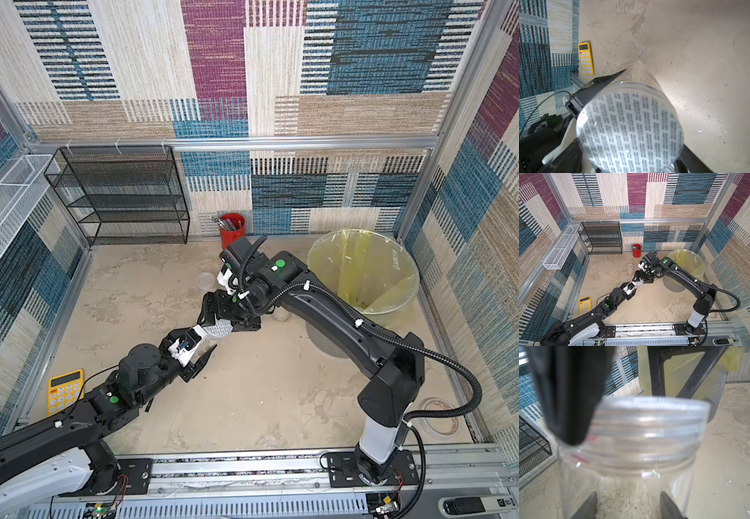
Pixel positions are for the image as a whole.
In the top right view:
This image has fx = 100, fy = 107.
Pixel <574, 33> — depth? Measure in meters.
0.532

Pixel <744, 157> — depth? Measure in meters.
0.250

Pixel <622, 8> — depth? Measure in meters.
0.324

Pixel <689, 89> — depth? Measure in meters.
0.276

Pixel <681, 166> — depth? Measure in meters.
0.085

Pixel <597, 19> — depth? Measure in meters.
0.391

